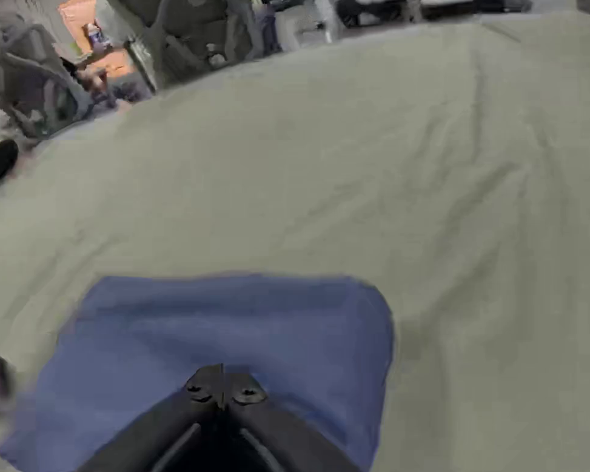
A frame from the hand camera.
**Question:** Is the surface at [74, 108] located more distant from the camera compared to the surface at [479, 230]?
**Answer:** Yep

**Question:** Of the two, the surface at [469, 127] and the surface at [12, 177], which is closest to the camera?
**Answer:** The surface at [469, 127] is closer to the camera.

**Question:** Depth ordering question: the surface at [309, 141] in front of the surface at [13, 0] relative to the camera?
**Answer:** Yep

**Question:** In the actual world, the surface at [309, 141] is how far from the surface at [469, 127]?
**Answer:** ~19.6 cm

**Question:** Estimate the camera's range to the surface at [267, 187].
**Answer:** Its depth is about 37.1 cm.

